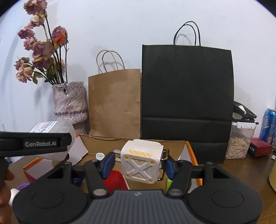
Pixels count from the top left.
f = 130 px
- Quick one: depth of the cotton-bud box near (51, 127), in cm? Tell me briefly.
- The distance between the lens and the cotton-bud box near (51, 127) is 16.6 centimetres.
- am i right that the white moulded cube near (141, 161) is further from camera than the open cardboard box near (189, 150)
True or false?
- false
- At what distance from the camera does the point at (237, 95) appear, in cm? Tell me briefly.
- Measured from the camera, the point at (237, 95) is 36.3 centimetres away.
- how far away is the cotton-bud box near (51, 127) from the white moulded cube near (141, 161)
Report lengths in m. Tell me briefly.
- Straight-line distance, the white moulded cube near (141, 161) to the cotton-bud box near (51, 127): 0.148 metres.
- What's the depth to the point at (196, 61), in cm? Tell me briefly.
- The distance between the lens and the point at (196, 61) is 27.8 centimetres.
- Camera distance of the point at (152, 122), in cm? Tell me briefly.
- Measured from the camera, the point at (152, 122) is 34.2 centimetres away.
